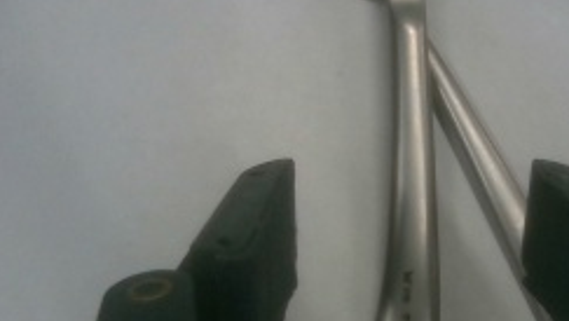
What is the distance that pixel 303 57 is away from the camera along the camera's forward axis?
158 mm

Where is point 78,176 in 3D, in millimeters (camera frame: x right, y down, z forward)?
(-60, 5, 161)

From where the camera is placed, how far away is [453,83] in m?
0.146

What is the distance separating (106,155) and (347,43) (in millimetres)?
80

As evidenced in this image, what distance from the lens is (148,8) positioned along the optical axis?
0.172 metres

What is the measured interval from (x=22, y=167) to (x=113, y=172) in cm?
2.8

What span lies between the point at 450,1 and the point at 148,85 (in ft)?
0.319

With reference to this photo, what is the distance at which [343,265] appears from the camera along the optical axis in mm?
140

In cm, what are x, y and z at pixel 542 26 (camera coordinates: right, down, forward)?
(7.9, -4.1, 14.5)

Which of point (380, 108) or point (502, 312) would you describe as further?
point (380, 108)

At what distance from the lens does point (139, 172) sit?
0.519ft

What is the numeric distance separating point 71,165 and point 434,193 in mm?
107

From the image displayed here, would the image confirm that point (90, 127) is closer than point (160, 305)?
No

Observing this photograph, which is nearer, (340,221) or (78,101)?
(340,221)

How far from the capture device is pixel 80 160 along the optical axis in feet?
0.532

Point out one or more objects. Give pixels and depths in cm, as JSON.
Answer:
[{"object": "fork handle", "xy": [478, 162], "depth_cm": 13.8}, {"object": "knife handle", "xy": [410, 113], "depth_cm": 14.1}]

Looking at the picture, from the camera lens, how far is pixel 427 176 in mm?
138

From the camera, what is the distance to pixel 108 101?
16.6cm
